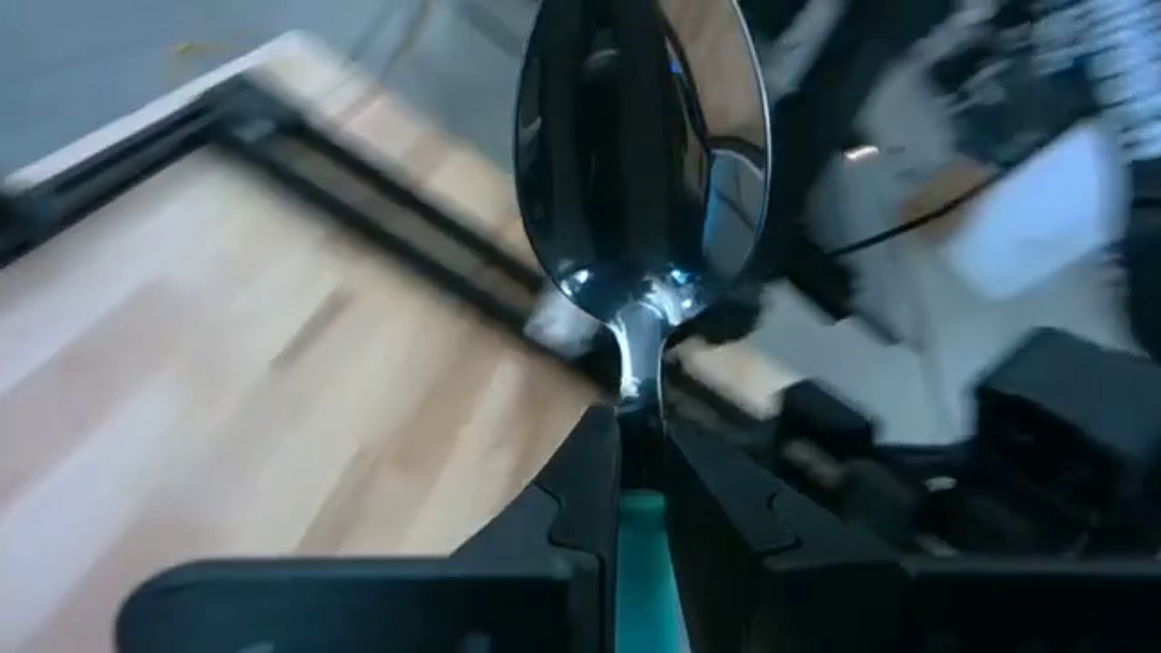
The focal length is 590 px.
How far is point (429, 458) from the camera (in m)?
0.395
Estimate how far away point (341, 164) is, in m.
0.481
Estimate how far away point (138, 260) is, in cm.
36.2
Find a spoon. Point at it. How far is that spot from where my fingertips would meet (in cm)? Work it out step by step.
Where the fingertips would meet: at (640, 435), depth ≈ 11.0 cm
Spoon: at (643, 124), depth ≈ 9.7 cm
Forward = object depth − fingertip depth = 9.7 − 11.0 = -1.3 cm
Right of the fingertips ≈ -0.1 cm
Down from the fingertips ≈ -5.4 cm
Straight-line distance = √(forward² + right² + down²) = √((-1.3)² + (-0.1)² + (-5.4)²) = 5.6 cm
